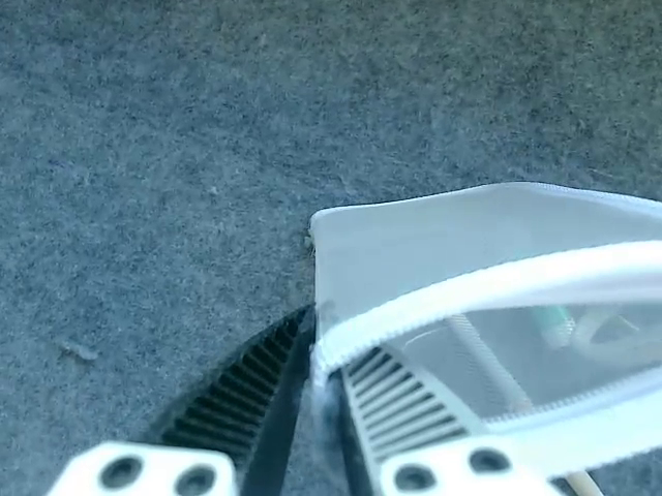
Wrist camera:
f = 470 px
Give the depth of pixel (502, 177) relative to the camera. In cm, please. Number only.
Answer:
29.8
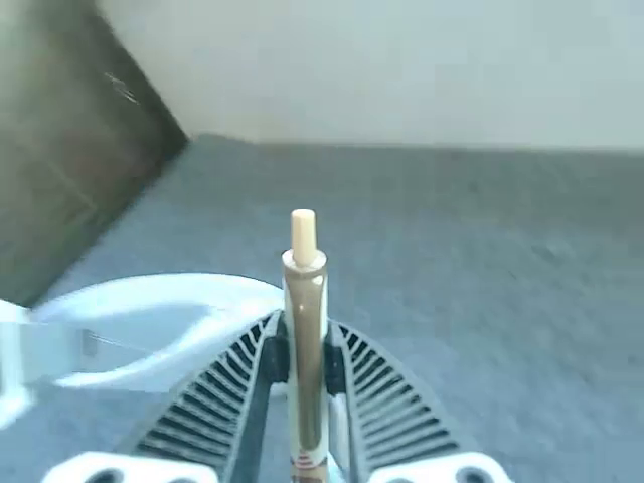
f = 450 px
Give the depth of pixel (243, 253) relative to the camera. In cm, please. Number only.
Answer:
53.7
